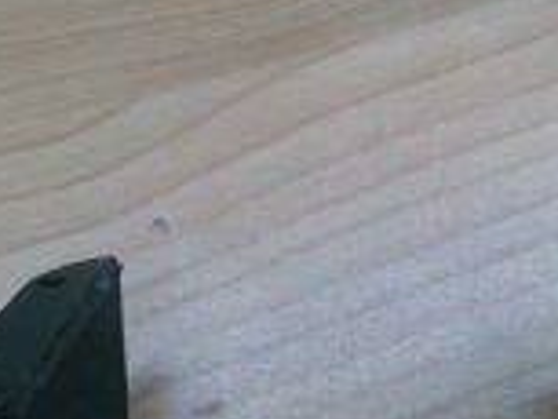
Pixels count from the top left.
[INFO] the surface at (12, 340) depth (from camera): 8.2cm
[INFO] Euclidean the surface at (512, 315)–the surface at (12, 340): 10.6cm
[INFO] the surface at (537, 406) depth: 14.7cm
